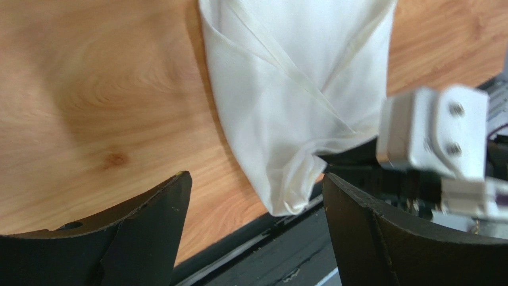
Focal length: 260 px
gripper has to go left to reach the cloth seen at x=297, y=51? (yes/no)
no

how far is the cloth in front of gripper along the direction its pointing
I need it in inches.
About 5.9 inches along the axis.

